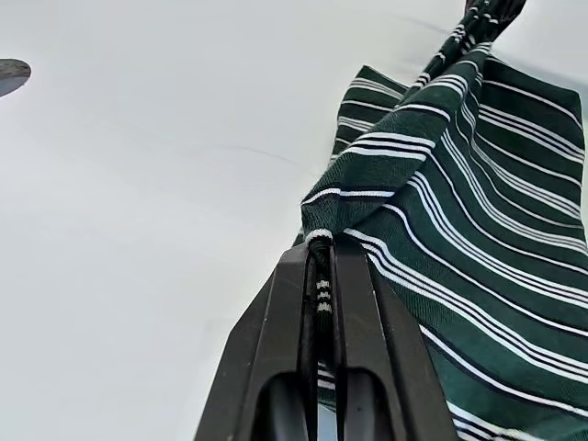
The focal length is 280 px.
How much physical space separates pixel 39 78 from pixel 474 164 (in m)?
0.32

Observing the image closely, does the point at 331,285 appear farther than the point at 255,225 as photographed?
No

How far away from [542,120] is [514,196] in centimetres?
7.4

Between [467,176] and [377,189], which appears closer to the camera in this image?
[377,189]

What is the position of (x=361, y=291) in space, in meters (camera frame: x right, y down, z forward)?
(0.014, 0.013, 0.066)

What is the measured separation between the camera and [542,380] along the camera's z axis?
116 mm

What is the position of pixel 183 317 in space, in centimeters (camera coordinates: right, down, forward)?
(-6.0, 4.1, 13.9)

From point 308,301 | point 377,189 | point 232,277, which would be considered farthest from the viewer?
point 232,277

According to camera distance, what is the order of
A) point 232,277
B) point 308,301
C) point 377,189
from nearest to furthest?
point 308,301 < point 377,189 < point 232,277

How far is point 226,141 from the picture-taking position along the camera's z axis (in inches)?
7.64

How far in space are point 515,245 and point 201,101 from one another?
231mm

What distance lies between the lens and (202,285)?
0.15 meters

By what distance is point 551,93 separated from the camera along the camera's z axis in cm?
20.7

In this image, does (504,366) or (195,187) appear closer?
(504,366)

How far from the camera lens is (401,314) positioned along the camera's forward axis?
63 mm

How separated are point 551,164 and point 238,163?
0.724ft

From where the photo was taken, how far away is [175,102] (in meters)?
0.20

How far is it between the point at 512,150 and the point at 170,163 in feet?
0.78

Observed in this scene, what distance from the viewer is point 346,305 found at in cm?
6.3

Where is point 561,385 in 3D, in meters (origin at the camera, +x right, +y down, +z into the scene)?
(0.110, 0.064, 0.116)

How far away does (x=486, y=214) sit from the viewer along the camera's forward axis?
0.17m

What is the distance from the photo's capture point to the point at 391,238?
124 millimetres
